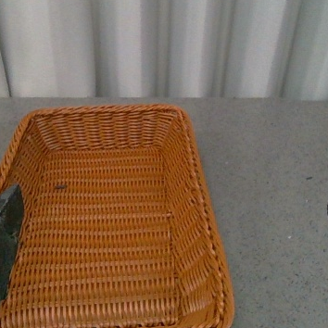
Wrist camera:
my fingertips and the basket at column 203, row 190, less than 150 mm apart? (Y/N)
N
